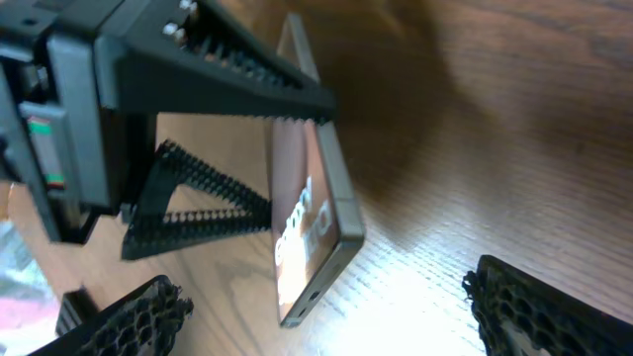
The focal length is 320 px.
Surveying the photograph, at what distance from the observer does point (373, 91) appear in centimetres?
20.2

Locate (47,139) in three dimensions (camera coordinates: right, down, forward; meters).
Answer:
(-0.077, -0.011, 0.091)

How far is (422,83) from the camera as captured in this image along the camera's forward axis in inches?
7.27

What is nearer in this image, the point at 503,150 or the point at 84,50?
the point at 84,50

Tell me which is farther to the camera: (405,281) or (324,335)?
(324,335)

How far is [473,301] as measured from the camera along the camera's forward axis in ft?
0.284

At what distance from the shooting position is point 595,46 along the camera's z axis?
141 mm

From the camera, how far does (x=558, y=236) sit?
146 millimetres

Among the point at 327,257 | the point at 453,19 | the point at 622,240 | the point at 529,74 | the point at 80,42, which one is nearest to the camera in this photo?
the point at 80,42

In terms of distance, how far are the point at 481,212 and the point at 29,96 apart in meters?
0.185

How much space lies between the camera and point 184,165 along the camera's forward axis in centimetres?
17.5

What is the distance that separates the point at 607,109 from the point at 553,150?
0.084 ft

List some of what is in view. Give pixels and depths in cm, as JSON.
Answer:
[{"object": "flat dark brown-black phone", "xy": [312, 218], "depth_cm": 11.6}]

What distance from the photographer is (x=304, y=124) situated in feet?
0.443

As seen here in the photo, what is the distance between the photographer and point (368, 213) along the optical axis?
0.201 meters

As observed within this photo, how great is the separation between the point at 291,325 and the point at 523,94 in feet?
0.514

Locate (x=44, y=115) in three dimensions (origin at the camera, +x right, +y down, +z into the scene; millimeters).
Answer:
(-72, -16, 85)

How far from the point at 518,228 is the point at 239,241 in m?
0.196
